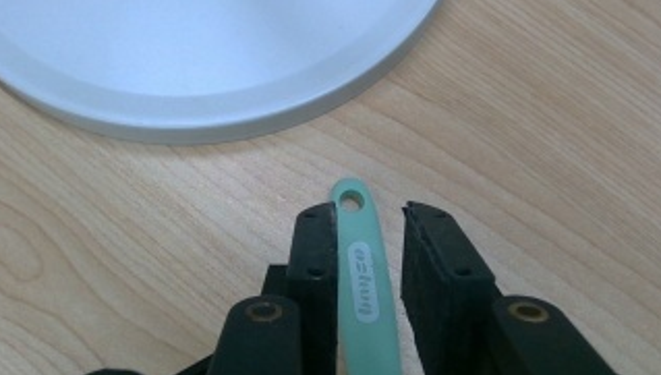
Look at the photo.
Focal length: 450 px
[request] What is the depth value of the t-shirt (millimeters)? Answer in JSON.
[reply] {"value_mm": null}
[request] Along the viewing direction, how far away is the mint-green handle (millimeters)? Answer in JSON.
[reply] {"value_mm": 138}
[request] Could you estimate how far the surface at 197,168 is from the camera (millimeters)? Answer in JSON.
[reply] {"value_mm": 157}
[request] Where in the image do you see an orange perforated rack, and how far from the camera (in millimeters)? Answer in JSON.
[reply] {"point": null, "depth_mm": null}
